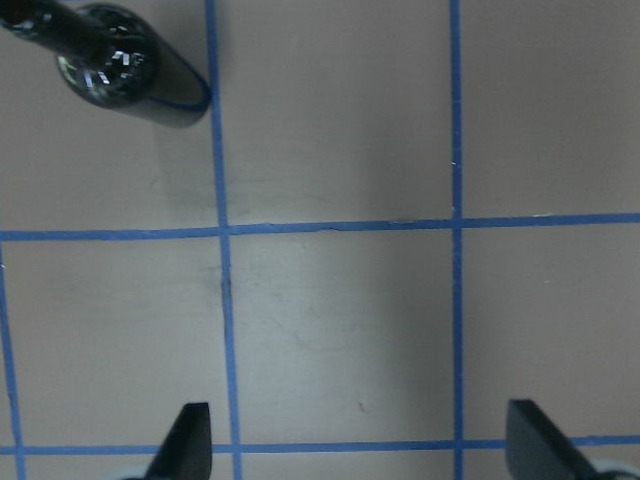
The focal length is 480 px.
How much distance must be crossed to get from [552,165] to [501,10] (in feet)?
0.528

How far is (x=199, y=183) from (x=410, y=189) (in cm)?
21.7

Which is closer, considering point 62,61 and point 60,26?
point 60,26

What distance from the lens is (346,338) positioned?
51.3 centimetres

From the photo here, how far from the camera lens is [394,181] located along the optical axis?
1.616 ft

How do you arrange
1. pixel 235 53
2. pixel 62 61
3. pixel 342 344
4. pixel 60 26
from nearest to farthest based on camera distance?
pixel 60 26
pixel 62 61
pixel 235 53
pixel 342 344

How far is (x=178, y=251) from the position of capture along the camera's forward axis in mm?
505

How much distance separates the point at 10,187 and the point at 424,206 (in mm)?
428

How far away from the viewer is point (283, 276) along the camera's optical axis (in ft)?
1.660

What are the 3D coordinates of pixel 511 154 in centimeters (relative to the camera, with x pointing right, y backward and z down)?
(19.4, -48.8, -8.7)

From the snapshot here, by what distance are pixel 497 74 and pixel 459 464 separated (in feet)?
1.351

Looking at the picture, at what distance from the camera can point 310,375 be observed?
0.518m

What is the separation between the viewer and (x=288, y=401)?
1.711 feet

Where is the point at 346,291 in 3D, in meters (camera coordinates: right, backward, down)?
(0.028, -0.507, 0.054)

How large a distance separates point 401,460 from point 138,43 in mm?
473

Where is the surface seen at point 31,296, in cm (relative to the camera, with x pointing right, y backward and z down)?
(-30.6, -51.3, 6.0)

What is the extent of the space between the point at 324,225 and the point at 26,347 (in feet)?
1.138

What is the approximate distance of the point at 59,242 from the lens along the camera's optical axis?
50.6cm

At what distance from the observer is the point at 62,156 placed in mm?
496

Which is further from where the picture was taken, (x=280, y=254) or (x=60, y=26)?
(x=280, y=254)

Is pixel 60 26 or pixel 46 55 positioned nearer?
pixel 60 26

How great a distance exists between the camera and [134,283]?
1.672 feet

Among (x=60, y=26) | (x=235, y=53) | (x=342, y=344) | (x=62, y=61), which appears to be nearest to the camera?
(x=60, y=26)
